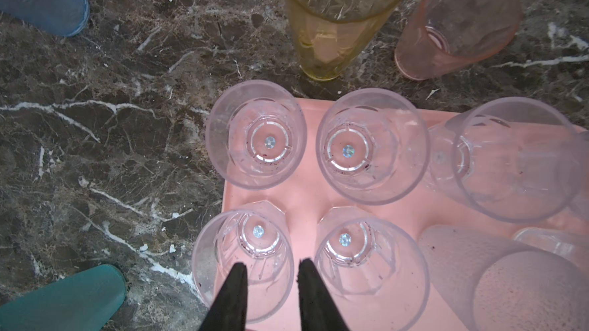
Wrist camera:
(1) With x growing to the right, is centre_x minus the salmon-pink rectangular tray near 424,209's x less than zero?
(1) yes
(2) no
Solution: (1) yes
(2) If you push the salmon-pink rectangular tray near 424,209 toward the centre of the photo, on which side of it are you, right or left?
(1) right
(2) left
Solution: (1) right
